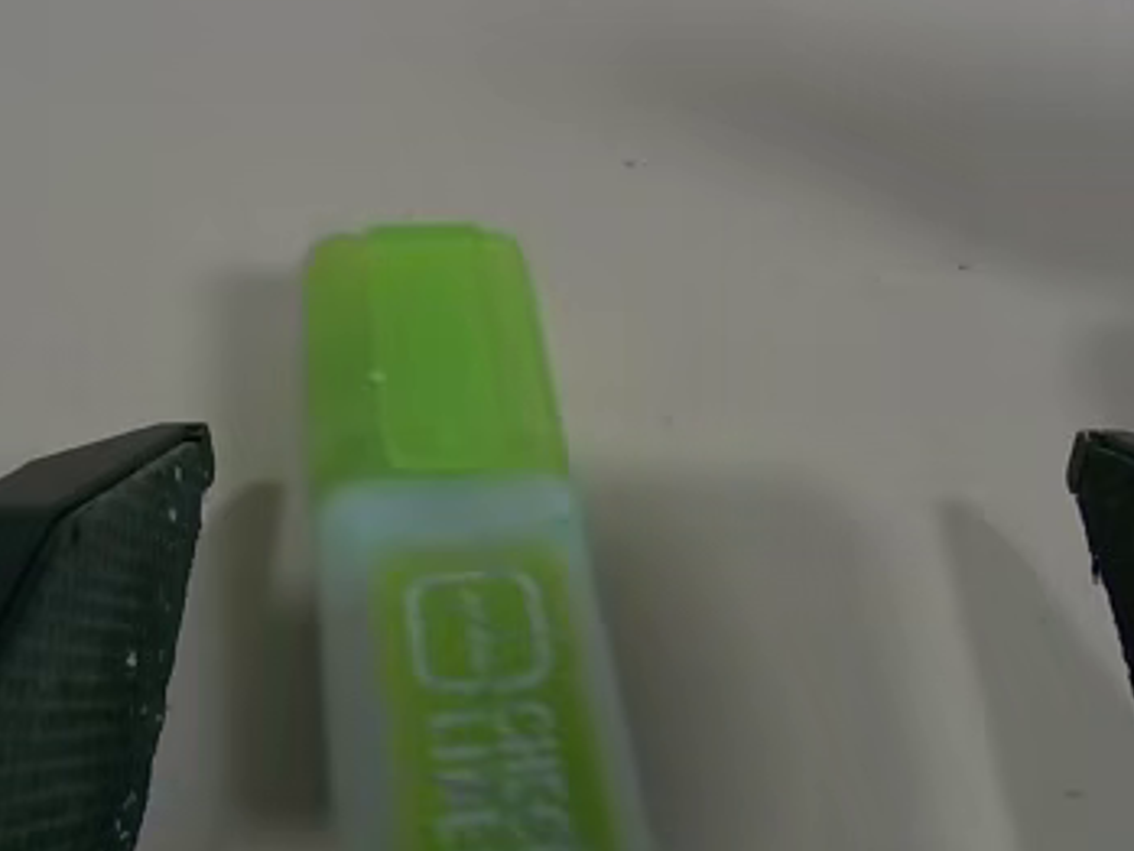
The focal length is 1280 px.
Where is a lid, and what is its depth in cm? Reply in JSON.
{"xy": [420, 313], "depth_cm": 11.2}
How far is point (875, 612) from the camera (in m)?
0.12
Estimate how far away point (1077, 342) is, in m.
0.15
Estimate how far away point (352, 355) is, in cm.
10.9
